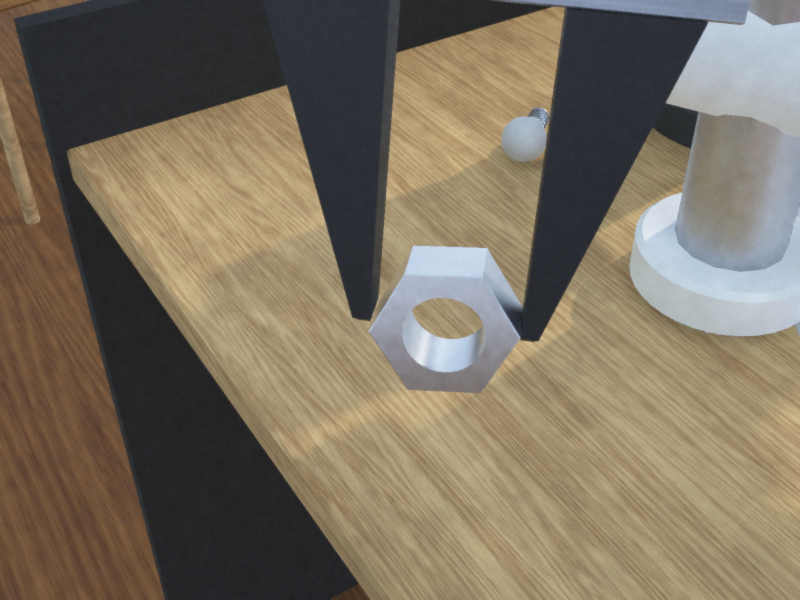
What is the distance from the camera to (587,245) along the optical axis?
0.236 metres

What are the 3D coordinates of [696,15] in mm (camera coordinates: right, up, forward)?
(60, 58, 210)

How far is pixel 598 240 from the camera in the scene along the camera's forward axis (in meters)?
0.721

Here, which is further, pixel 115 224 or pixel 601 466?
pixel 115 224

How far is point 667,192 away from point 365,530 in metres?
0.375

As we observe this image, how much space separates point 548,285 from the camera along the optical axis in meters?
0.242

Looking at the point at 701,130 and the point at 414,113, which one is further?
the point at 414,113

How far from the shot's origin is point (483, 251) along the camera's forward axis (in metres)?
0.256

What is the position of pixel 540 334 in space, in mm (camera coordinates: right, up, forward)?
(34, -8, 248)

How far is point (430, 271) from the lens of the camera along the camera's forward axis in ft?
0.806

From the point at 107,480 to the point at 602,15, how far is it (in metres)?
1.453

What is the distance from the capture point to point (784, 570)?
1.678 feet

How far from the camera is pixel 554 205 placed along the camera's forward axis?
0.762ft

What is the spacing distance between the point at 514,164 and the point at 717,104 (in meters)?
0.239

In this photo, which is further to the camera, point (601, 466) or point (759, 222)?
point (759, 222)

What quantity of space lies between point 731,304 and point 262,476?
0.679m

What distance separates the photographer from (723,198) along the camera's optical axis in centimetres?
61.1
